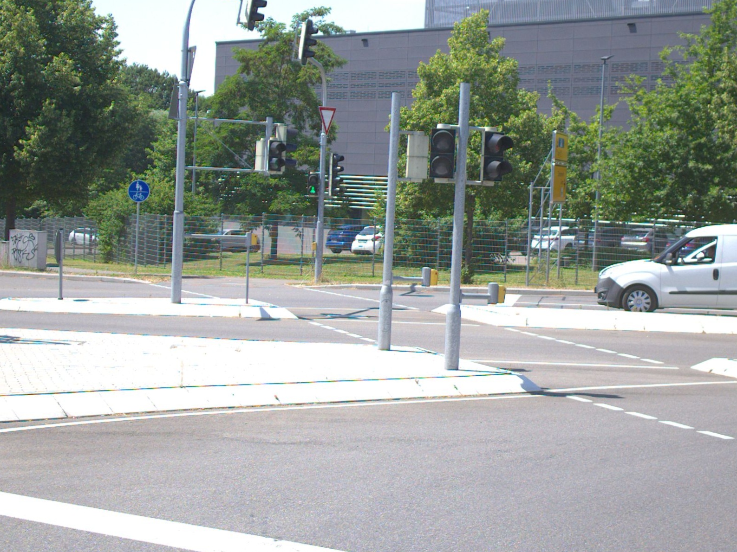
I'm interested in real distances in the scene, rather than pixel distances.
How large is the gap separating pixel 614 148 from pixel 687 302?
27.3 meters

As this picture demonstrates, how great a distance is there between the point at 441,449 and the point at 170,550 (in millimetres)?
4637

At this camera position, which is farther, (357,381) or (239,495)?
(357,381)

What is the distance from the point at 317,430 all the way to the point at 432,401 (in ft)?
9.74

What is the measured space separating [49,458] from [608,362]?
11.9 m

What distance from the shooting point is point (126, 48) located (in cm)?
5364

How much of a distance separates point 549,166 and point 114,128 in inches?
600

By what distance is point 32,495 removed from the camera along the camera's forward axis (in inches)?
358

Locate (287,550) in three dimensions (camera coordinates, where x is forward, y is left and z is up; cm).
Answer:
(774, 40, -133)

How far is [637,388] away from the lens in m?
18.1

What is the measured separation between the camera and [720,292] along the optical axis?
99.2 ft

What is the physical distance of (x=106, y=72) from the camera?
53267mm

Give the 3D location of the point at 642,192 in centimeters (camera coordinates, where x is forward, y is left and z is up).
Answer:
(4968, -852, 259)

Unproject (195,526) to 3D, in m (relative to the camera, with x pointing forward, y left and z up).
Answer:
(8.30, 0.90, -1.30)

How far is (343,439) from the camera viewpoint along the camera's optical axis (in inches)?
487

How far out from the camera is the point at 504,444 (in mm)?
12641

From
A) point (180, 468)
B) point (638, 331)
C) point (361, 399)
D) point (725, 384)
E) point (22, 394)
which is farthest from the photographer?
point (638, 331)

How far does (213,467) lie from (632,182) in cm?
4048

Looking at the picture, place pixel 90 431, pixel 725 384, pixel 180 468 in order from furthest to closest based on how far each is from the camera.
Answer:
pixel 725 384 → pixel 90 431 → pixel 180 468

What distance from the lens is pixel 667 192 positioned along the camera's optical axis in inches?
1959

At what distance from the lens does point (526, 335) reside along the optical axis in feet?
82.6

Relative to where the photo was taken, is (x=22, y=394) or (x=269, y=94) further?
(x=269, y=94)

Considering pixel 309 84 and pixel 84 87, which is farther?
pixel 309 84
